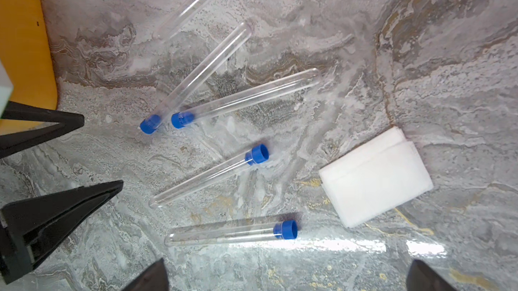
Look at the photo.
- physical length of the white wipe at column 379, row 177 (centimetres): 7.7
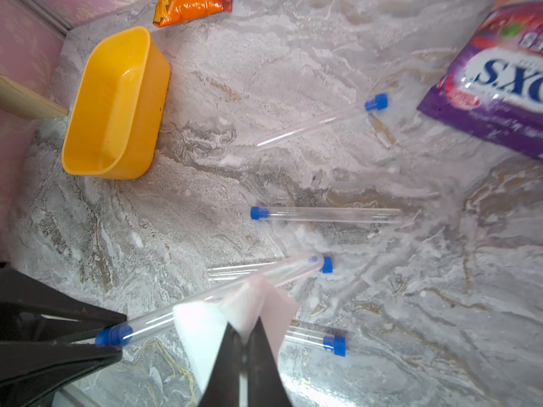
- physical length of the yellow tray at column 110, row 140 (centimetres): 24.7
